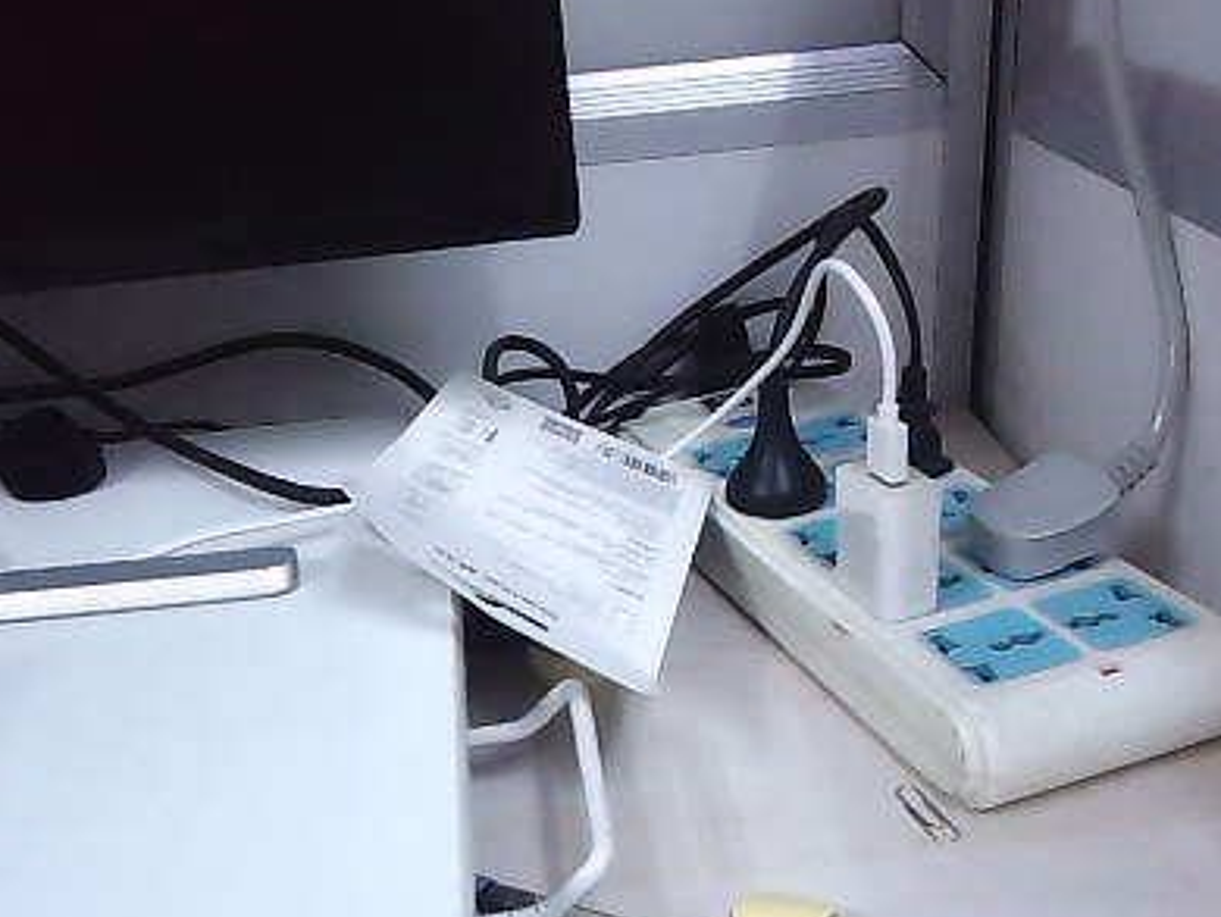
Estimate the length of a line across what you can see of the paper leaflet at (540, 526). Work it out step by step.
Actual size ≈ 10.5 cm
Endpoints: (376, 457), (681, 587)
Apparent size = √((681 - 376)² + (587 - 457)²) = 332 px
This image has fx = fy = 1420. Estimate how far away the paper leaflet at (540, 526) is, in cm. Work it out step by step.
Depth = focal length × actual size / apparent size = 1420 × 10.5 / 332 = 44.9 cm
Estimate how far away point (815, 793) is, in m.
0.418
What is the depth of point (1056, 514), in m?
0.438
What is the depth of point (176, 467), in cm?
53.4
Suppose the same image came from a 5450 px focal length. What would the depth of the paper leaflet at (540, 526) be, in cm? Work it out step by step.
Depth = focal length × actual size / apparent size = 5450 × 10.5 / 332 = 172.4 cm
